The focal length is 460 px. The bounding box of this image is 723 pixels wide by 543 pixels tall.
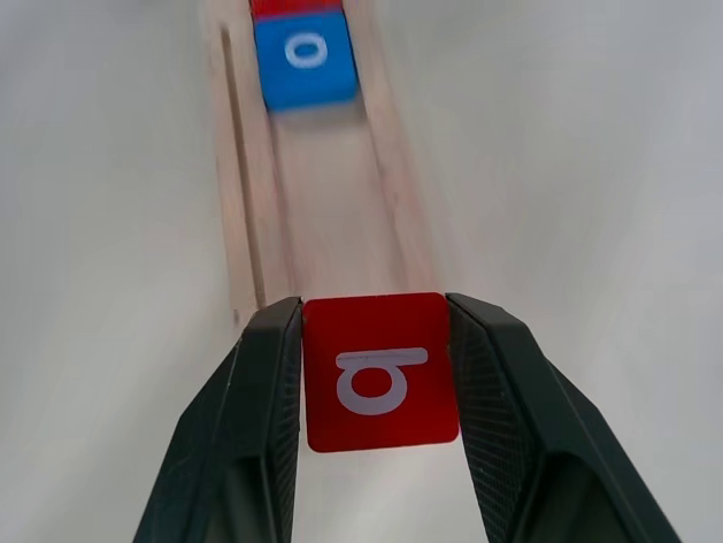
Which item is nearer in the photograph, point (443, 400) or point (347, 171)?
point (443, 400)

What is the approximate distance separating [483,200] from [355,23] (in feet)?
0.245

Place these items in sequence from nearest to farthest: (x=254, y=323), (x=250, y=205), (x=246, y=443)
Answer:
(x=246, y=443), (x=254, y=323), (x=250, y=205)

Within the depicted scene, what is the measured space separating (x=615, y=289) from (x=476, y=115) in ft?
0.245

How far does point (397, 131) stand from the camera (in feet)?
0.494

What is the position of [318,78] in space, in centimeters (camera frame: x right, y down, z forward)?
(-1.3, -6.0, 14.1)

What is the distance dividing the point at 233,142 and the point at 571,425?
0.123 meters

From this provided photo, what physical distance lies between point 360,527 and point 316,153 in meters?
0.110

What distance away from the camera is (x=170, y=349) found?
0.467 ft

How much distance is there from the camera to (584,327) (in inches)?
5.68

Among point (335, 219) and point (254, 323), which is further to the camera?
point (335, 219)

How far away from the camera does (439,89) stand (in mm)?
161

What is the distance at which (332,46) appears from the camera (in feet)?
0.473

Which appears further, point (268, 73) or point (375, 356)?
point (268, 73)

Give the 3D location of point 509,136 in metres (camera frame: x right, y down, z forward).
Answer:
(0.052, -0.047, 0.159)

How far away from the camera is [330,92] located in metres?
0.144

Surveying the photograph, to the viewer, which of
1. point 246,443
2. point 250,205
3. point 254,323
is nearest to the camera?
point 246,443

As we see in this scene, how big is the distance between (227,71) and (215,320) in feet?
0.267

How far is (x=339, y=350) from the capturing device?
0.097m

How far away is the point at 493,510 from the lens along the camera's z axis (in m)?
0.071

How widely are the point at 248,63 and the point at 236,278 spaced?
72 millimetres

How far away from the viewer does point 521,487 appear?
6.1cm

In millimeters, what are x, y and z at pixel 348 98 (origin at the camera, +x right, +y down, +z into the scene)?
(-4, -57, 149)
